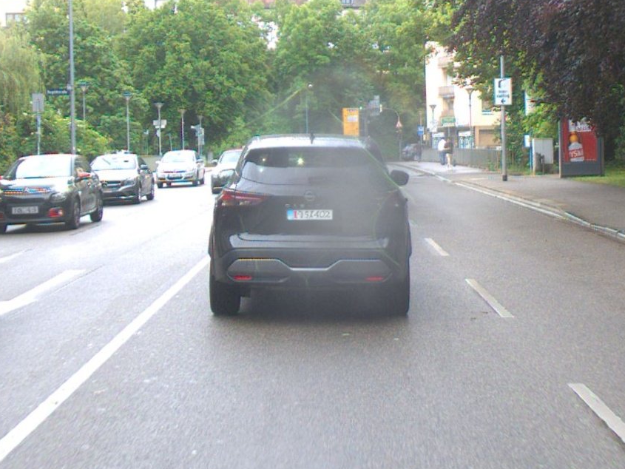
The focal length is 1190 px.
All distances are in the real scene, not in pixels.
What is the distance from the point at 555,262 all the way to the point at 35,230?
12.6m

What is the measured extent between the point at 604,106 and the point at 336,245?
1043 inches

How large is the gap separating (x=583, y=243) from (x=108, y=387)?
12309mm

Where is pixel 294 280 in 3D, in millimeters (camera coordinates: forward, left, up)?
(10032, 150, -362)

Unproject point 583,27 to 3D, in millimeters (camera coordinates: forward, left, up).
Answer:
(22630, -5224, 3792)

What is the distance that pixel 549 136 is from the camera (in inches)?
1890

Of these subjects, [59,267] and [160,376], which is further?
[59,267]

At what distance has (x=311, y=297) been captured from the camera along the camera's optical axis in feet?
32.9

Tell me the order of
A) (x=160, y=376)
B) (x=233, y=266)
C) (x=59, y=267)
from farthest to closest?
1. (x=59, y=267)
2. (x=233, y=266)
3. (x=160, y=376)

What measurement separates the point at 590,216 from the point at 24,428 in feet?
58.8

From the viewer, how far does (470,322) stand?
10379 mm

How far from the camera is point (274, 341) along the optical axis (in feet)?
32.3

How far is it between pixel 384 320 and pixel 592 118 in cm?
2566

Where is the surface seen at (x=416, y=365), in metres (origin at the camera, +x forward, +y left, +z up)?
(8.63, -0.75, -0.89)

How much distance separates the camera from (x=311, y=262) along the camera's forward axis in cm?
1001

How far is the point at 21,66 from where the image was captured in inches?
2163

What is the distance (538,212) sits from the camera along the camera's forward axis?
26.1m

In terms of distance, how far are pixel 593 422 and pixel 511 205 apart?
22764mm

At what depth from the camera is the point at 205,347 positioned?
30.9 ft

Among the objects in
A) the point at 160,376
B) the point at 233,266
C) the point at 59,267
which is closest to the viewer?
the point at 160,376

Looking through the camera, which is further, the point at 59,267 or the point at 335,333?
the point at 59,267

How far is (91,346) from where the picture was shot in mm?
9342
